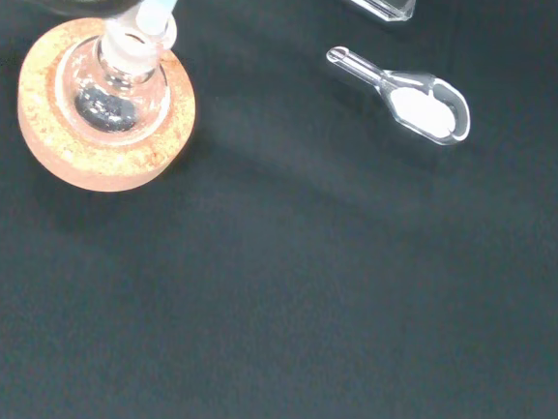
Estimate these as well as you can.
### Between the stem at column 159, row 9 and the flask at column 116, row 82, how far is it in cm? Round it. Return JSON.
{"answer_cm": 5}

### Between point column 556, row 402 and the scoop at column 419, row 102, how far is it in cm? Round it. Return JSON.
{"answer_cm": 22}

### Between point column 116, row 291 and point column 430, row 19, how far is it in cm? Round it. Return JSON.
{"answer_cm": 29}

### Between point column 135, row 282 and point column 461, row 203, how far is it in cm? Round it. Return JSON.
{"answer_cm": 22}

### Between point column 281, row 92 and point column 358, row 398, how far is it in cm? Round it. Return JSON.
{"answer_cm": 18}

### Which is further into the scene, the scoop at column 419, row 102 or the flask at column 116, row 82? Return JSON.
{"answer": "scoop"}

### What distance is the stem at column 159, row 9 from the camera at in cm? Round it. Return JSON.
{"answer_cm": 22}

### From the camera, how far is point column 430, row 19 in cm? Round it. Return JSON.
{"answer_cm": 42}

